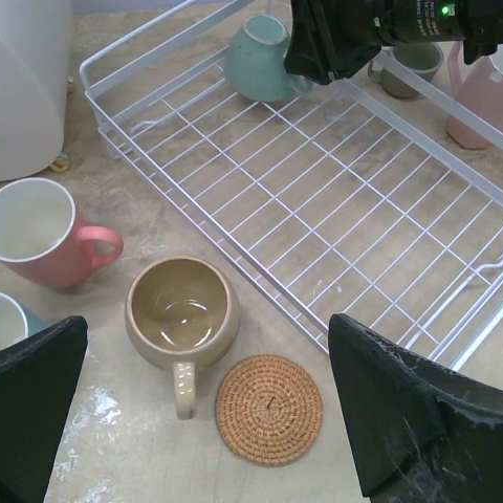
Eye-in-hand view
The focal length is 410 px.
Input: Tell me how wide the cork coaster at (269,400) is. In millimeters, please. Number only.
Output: 99
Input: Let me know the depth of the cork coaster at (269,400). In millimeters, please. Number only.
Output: 382
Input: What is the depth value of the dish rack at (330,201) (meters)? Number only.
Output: 0.475
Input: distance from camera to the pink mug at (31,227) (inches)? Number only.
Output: 15.3
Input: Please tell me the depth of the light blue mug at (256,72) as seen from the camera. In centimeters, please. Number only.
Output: 45.3
